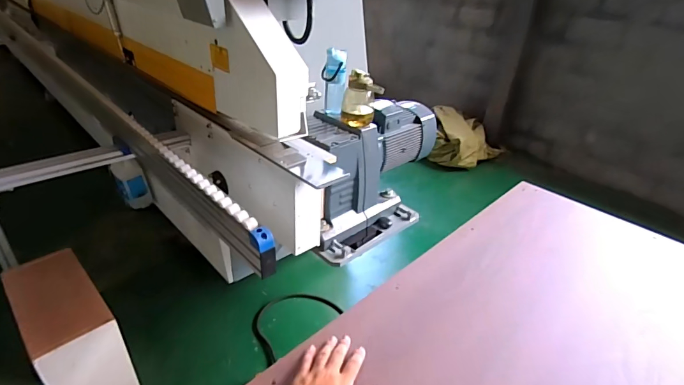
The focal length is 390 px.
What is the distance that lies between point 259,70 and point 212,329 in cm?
107.7

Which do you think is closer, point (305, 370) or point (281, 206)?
point (305, 370)

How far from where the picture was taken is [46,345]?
102.4 centimetres

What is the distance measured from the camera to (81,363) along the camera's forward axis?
1.070 m

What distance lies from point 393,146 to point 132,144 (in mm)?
948

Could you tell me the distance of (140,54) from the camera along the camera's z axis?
1858 mm

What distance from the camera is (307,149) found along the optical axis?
4.054 feet

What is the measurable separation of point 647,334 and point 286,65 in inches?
39.21

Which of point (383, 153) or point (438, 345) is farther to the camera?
point (383, 153)

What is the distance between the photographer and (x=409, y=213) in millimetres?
1537

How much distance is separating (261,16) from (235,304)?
1179 mm

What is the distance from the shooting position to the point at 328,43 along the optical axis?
158.6cm

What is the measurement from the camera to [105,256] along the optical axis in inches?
69.60

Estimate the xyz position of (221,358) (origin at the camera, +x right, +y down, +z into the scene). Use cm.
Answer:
(-47.8, 65.7, 155.5)

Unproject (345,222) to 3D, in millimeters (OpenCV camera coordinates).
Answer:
(13, 108, 1407)

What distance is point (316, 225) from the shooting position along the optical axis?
1.248m

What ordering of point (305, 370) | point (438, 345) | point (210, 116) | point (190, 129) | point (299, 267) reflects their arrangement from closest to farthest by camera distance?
point (305, 370) < point (438, 345) < point (210, 116) < point (190, 129) < point (299, 267)

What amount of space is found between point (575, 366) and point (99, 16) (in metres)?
2.360

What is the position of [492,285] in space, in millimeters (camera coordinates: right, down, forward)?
(284, 176, 741)

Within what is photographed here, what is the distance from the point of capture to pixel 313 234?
1.256 meters

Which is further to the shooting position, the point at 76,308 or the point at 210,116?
the point at 210,116

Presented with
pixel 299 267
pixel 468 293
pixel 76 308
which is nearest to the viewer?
pixel 468 293

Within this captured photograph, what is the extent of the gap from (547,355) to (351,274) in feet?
4.740
